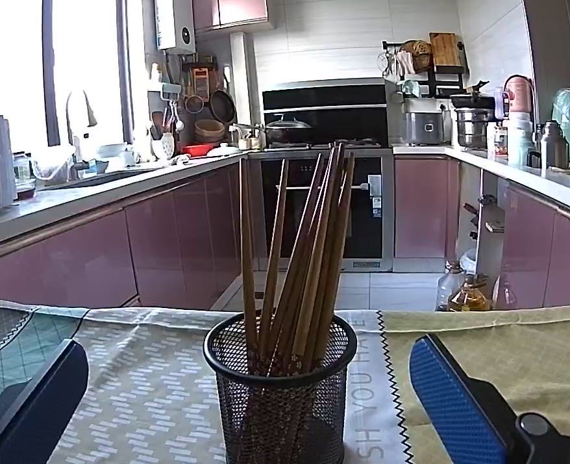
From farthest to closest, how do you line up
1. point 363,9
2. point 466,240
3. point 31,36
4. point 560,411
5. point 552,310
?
point 363,9 > point 466,240 > point 31,36 > point 552,310 > point 560,411

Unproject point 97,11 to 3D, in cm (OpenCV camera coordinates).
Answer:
(-109.0, -133.4, 193.7)

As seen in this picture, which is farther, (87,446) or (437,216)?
(437,216)

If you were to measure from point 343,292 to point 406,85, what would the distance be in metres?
1.500

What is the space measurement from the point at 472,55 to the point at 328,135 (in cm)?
118.6

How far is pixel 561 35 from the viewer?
4.353 feet

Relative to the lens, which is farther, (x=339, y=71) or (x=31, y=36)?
(x=339, y=71)

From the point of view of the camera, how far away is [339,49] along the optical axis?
8.752 feet

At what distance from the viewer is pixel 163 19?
2.286 meters

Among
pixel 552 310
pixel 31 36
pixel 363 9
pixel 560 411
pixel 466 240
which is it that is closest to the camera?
pixel 560 411

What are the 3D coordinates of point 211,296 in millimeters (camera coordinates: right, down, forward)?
(-358, 320, 1934)

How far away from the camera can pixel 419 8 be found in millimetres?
2466

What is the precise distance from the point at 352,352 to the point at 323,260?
66mm

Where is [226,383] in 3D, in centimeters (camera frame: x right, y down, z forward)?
(-3.1, 8.2, 20.4)

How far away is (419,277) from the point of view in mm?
2369

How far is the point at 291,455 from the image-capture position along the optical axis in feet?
0.679

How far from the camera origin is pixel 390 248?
243.1cm

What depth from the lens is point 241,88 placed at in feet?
9.305

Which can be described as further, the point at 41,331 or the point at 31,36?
the point at 31,36

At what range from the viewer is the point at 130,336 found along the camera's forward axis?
39.7 cm

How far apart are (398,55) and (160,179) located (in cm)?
198.9

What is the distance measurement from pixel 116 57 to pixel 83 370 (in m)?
2.579

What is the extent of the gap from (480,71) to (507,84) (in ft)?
2.653
